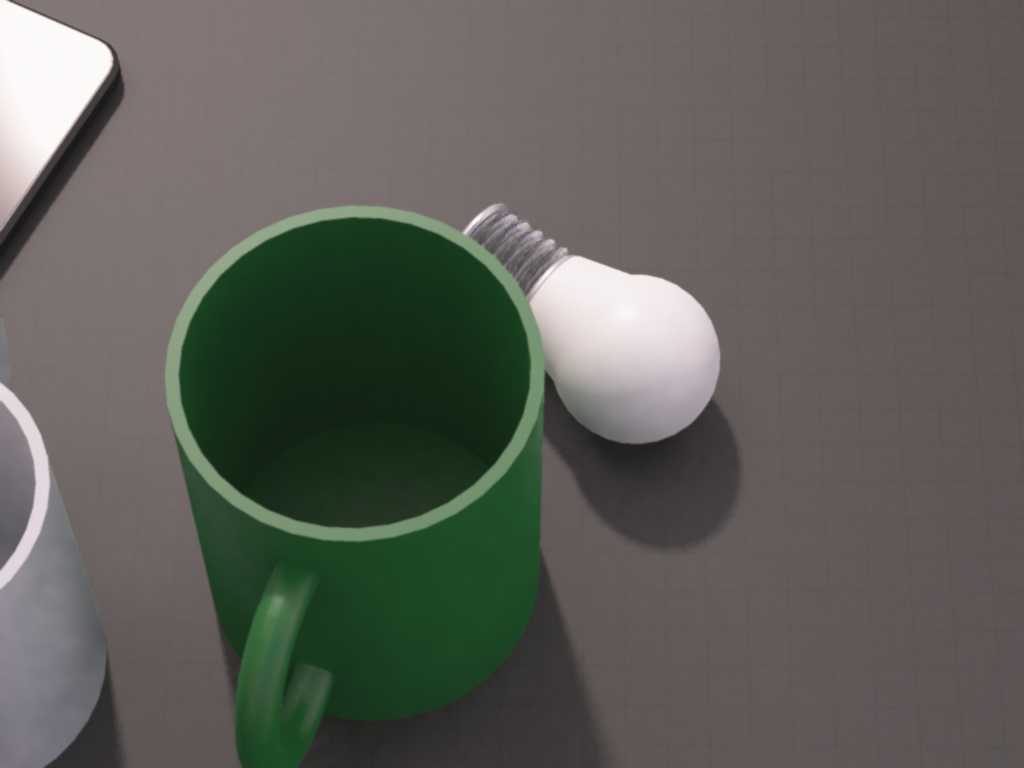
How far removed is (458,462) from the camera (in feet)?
2.358

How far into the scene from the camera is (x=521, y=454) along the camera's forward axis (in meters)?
0.608

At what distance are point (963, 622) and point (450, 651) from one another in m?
0.133

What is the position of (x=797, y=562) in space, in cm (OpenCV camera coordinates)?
(7.2, 4.5, 71.0)

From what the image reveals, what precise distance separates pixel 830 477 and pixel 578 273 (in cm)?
8.4

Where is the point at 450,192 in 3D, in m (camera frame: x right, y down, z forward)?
(-0.017, -0.052, 0.761)

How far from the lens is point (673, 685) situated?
69.5 centimetres

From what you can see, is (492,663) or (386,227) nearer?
(386,227)

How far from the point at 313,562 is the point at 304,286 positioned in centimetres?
7.8

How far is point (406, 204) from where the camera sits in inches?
29.89

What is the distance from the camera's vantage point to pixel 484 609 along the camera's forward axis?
656 millimetres

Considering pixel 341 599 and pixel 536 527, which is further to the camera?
pixel 536 527

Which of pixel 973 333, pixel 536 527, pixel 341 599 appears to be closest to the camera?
pixel 341 599

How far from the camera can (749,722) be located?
0.690m

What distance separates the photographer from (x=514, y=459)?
605 millimetres

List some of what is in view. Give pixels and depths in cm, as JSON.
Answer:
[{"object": "mug", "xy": [360, 430], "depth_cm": 72.3}]

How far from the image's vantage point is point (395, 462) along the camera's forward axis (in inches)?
28.29

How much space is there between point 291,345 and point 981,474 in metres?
0.182
